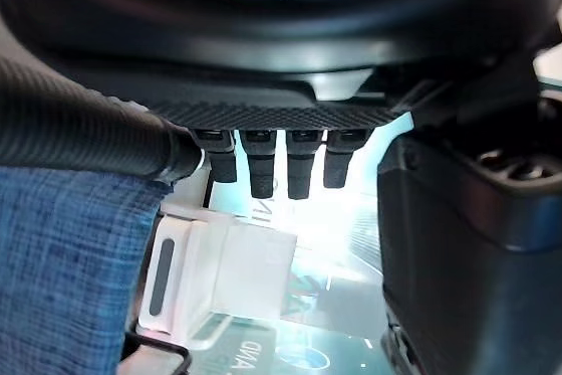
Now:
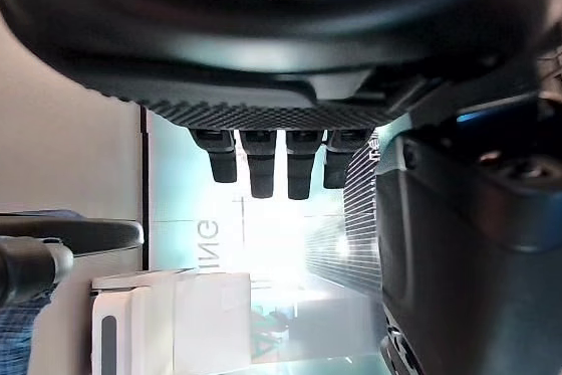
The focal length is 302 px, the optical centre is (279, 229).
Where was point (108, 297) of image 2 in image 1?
[171, 222]
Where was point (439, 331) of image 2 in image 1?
on the gripper
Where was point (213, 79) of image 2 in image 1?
on the gripper
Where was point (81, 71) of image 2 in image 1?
on the gripper
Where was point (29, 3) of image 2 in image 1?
on the gripper
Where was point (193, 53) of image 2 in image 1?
on the gripper
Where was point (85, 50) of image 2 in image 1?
on the gripper
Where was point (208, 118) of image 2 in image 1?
on the gripper
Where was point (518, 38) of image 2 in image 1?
on the gripper
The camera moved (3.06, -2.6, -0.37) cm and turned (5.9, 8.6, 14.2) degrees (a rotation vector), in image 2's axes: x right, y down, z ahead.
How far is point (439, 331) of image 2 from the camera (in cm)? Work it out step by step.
Match in image 1: it moves with the camera, so can't triangulate
Depth: about 6.6 cm
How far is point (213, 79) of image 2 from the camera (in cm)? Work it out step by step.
Match in image 1: it moves with the camera, so can't triangulate
Depth: about 5.5 cm
